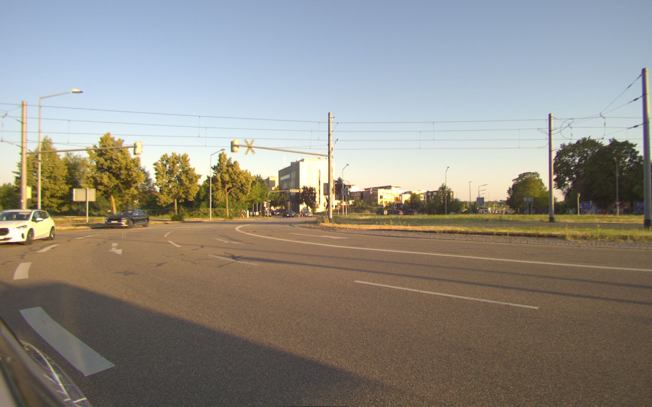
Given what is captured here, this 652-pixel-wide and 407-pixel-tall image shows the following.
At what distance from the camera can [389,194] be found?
256 ft

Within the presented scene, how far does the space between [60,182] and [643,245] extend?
46615 mm

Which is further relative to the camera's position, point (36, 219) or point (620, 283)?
point (36, 219)

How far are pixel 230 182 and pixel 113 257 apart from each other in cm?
4346

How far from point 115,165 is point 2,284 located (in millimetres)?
31136

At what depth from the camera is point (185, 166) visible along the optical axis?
149ft

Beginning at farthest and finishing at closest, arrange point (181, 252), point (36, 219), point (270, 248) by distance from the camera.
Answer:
point (36, 219), point (270, 248), point (181, 252)

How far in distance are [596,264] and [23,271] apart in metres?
14.2

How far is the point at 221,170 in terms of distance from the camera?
2056 inches

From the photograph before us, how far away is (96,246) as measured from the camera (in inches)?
561

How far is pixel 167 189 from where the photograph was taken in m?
44.1

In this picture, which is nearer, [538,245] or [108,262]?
[108,262]

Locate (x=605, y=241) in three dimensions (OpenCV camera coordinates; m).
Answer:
(10.35, 1.38, 12.30)

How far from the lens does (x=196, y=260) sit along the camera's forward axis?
32.4 feet

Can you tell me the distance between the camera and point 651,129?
1851 centimetres

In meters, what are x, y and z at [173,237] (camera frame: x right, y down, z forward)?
(-8.07, 1.86, 18.57)

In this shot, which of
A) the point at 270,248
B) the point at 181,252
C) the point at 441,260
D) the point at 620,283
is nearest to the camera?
the point at 620,283

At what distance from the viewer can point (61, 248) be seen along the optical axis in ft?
45.2

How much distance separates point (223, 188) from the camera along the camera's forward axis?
54.2 m

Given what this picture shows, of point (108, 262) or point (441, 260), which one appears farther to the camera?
point (108, 262)

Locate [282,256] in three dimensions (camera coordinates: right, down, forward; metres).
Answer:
(-1.18, 1.63, 10.45)

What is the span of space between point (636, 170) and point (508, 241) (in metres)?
85.2

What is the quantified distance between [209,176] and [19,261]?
4032 cm
